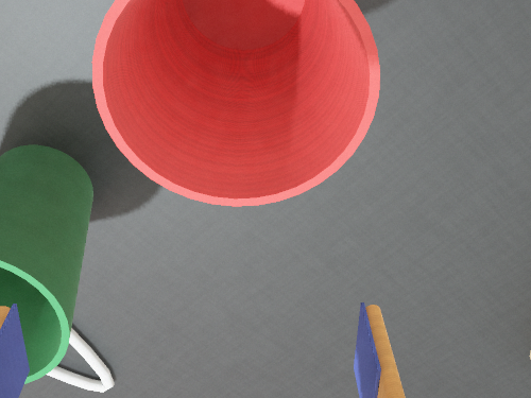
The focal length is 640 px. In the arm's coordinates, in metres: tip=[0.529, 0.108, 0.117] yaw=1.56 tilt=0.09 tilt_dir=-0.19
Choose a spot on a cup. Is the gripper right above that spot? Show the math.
Cup: at (236, 68)
Going straight down, the gripper lands at: (228, 24)
Offset right in the picture ≈ 0.004 m
Offset up in the picture ≈ -0.013 m
Picture right, in the arm's axes = (cos(yaw), sin(yaw)) = (cos(1.56), sin(1.56)) = (0.011, 1.000)
Picture up, in the arm's axes = (-sin(yaw), cos(yaw)) = (-1.000, 0.011)
Move = offset right × picture right + offset up × picture up = 0.004 × (0.011, 1.000) + (-0.013) × (-1.000, 0.011) = (0.013, 0.004) m
New position = tip + move = (0.529, 0.108) + (0.013, 0.004) = (0.542, 0.112) m
Distance to move = √(0.013² + 0.004²) = 0.014 m
Lined up (within 0.02 m)? 0.014 < 0.02, so yes
